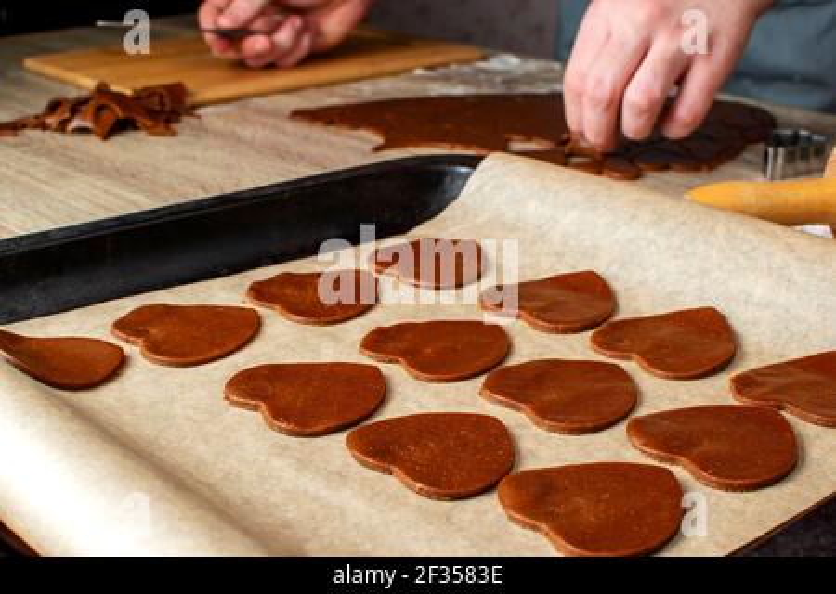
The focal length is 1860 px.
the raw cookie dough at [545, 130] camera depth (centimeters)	115
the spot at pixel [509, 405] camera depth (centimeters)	81
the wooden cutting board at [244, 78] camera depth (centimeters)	128
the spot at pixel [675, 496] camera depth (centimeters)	74
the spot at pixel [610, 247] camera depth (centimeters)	92
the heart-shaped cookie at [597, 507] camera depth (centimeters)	73
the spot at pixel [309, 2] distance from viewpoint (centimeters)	135
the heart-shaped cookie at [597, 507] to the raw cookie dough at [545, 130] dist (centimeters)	45
